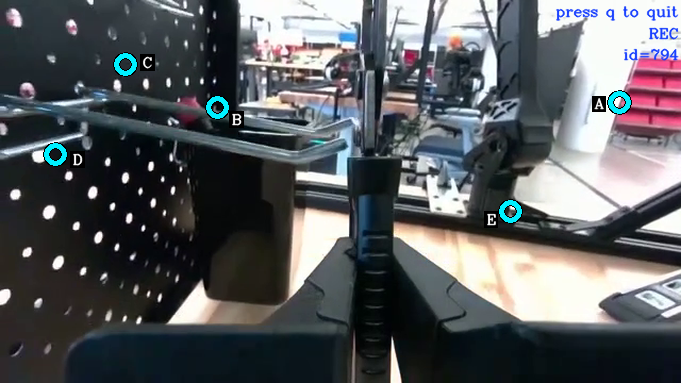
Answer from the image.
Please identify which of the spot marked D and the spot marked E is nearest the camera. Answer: the spot marked D
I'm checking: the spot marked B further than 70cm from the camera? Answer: no
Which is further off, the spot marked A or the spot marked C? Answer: the spot marked A
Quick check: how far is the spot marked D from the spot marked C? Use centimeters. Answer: approx. 6.4cm
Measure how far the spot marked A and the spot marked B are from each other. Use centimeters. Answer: approx. 565.9cm
